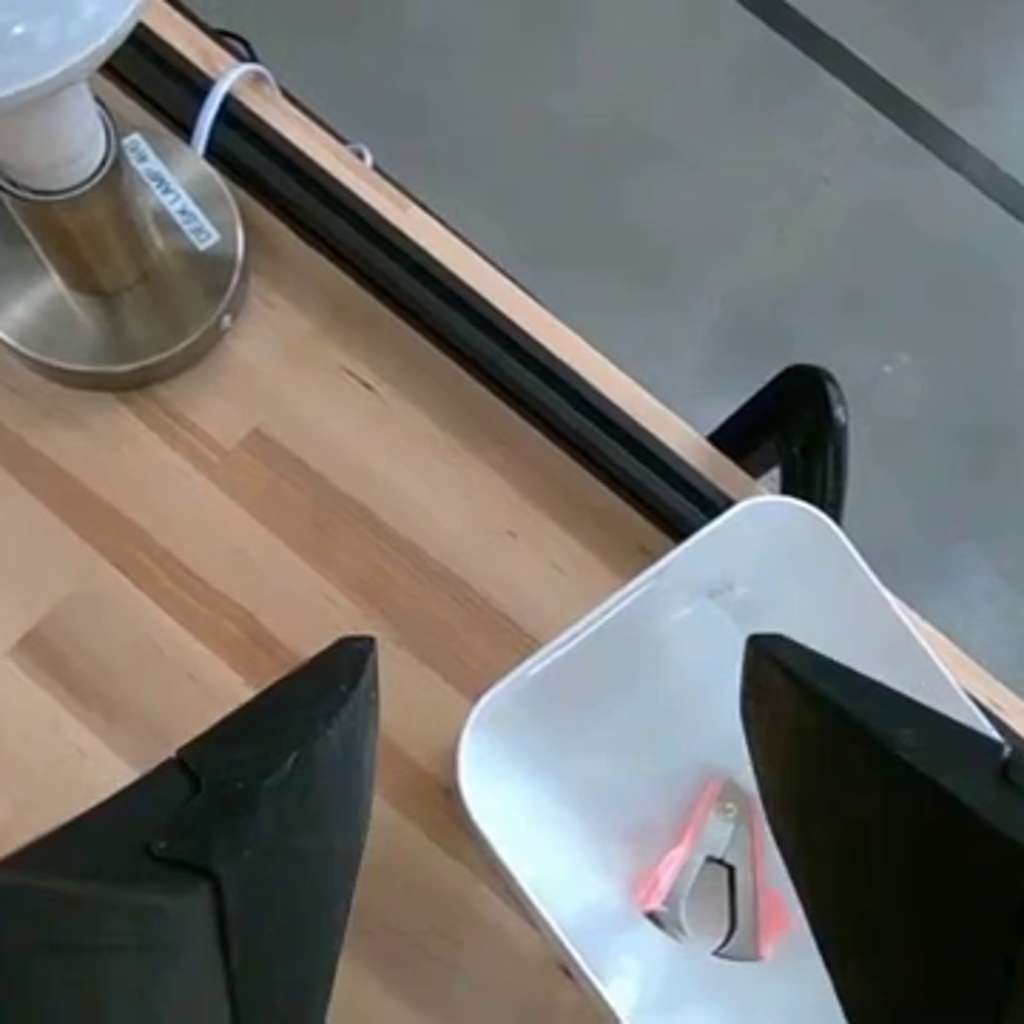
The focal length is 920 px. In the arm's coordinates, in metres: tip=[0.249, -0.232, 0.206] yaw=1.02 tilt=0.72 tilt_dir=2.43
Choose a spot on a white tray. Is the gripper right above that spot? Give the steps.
White tray: at (812, 610)
Where the gripper would land: (455, 760)
Offset right in the image ≈ 0.119 m
Offset up in the image ≈ 0.052 m
Image right, in the arm's axes = (cos(yaw), sin(yaw)) = (cos(1.02), sin(1.02)) = (0.523, 0.852)
Image up, in the arm's axes = (-sin(yaw), cos(yaw)) = (-0.852, 0.523)
Move = offset right * image right + offset up * image up = 0.119 * (0.523, 0.852) + 0.052 * (-0.852, 0.523) = (0.018, 0.129) m
Target = tip + move = (0.249, -0.232) + (0.018, 0.129) = (0.267, -0.103) m
Length of the move = sqrt(0.018^2 + 0.129^2) = 0.130 m
Lined up (within 0.02 m)? 0.130 >= 0.02, so no
